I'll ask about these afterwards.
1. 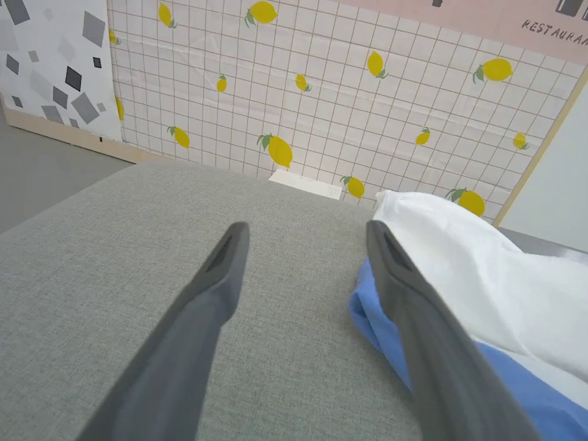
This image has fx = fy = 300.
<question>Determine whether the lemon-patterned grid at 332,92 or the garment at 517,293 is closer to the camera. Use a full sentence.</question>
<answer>Of the lemon-patterned grid at 332,92 and the garment at 517,293, the lower depth value goes to the garment.</answer>
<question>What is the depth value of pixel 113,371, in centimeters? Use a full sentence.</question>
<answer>From the viewpoint of this photo, pixel 113,371 is 18.9 centimetres away.</answer>
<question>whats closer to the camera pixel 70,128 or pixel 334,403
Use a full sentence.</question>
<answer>Out of pixel 70,128 and pixel 334,403, closest to the camera is pixel 334,403.</answer>
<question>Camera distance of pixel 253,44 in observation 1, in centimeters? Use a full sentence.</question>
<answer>Along the camera's viewing axis, pixel 253,44 in observation 1 is 80.6 centimetres out.</answer>
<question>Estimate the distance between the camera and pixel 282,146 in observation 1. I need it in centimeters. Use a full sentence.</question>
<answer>Looking through the camera, pixel 282,146 in observation 1 is about 94.2 centimetres away.</answer>
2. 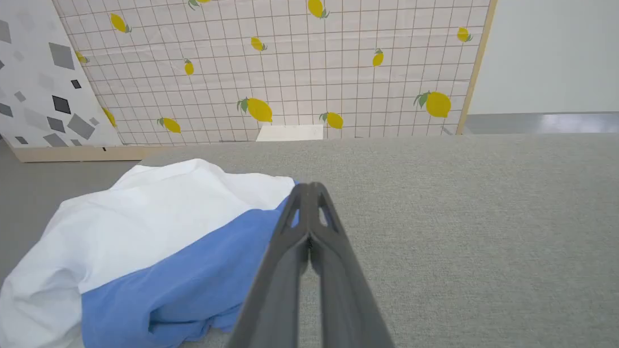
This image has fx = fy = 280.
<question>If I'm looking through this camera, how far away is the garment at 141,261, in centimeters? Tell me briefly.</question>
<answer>The depth of the garment at 141,261 is 20.4 centimetres.</answer>
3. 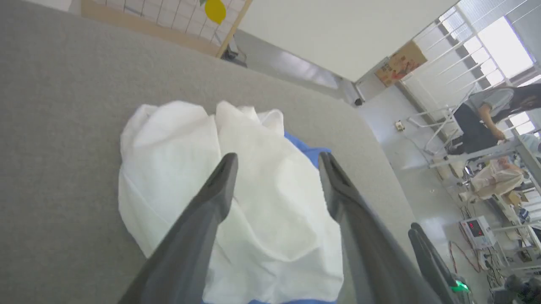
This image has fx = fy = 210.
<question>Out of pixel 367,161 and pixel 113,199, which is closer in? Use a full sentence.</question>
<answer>In this photo, of pixel 367,161 and pixel 113,199, the one closer to the camera is pixel 113,199.</answer>
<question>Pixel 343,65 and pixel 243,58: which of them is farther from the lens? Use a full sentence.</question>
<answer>As for pixel 343,65 and pixel 243,58, the farther away is pixel 343,65.</answer>
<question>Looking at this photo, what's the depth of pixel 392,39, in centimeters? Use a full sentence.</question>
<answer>Relative to the camera, pixel 392,39 sits at a depth of 128.5 centimetres.</answer>
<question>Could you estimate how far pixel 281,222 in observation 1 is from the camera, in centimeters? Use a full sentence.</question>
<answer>From the lens, pixel 281,222 in observation 1 is about 35.0 centimetres away.</answer>
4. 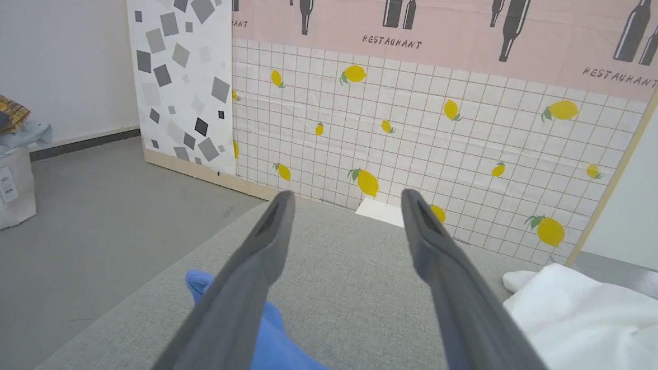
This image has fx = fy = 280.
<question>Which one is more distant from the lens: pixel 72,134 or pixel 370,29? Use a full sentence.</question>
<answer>Given pixel 72,134 and pixel 370,29, the farther one from the lens is pixel 72,134.</answer>
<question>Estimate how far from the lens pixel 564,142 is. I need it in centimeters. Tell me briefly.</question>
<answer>The camera sees pixel 564,142 at a depth of 73.2 centimetres.</answer>
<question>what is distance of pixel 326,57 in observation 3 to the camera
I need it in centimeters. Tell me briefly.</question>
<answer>Pixel 326,57 in observation 3 sits 132.5 centimetres from the camera.</answer>
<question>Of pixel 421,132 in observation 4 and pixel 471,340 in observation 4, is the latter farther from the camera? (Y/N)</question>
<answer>N</answer>
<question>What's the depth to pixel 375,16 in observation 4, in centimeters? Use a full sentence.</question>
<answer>Looking through the camera, pixel 375,16 in observation 4 is about 79.5 centimetres away.</answer>
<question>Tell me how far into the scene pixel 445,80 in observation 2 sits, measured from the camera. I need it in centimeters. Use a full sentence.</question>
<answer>The distance from the camera to pixel 445,80 in observation 2 is 87.6 centimetres.</answer>
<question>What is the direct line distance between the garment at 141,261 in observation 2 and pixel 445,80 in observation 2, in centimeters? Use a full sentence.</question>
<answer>The distance from the garment at 141,261 in observation 2 to pixel 445,80 in observation 2 is 94.0 centimetres.</answer>
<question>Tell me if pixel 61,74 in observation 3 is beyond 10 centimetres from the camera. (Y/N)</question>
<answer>Y</answer>
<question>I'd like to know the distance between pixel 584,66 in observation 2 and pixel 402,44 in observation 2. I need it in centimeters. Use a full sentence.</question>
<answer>A straight line from pixel 584,66 in observation 2 to pixel 402,44 in observation 2 would be 76.9 centimetres long.</answer>
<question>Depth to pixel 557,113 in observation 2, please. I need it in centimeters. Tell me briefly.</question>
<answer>Pixel 557,113 in observation 2 sits 112.6 centimetres from the camera.</answer>
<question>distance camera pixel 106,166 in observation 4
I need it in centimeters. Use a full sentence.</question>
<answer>The range from the camera to pixel 106,166 in observation 4 is 139.8 centimetres.</answer>
